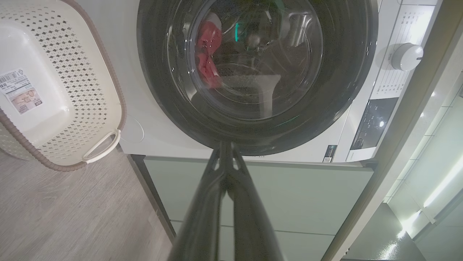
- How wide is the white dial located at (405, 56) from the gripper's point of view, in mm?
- Roughly 58 millimetres.
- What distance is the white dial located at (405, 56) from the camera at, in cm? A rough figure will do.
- Roughly 36 centimetres.
